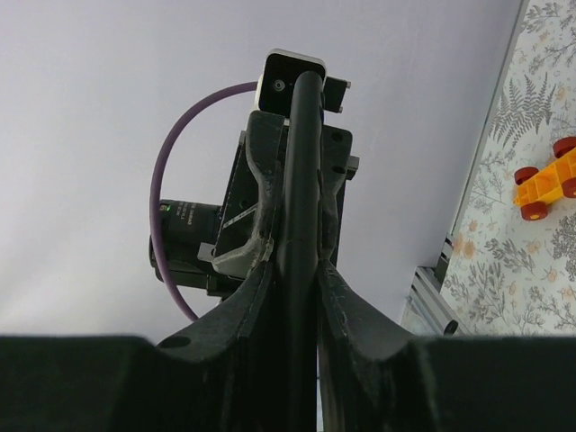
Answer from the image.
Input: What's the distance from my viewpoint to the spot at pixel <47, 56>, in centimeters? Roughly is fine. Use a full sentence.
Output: The estimated depth of the spot at pixel <47, 56> from the camera is 62 centimeters.
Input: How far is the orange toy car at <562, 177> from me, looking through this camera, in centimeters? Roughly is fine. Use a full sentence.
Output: Measured from the camera, the orange toy car at <562, 177> is 41 centimeters away.
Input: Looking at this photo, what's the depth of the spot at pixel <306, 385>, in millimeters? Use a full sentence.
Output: The depth of the spot at pixel <306, 385> is 104 millimeters.
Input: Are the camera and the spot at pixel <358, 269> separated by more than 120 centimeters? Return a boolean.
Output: False
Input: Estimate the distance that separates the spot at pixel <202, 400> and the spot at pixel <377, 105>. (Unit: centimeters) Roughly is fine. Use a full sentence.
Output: The vector from the spot at pixel <202, 400> to the spot at pixel <377, 105> has a length of 67 centimeters.
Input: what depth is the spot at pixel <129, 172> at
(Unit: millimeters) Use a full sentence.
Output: Measured from the camera, the spot at pixel <129, 172> is 687 millimeters away.
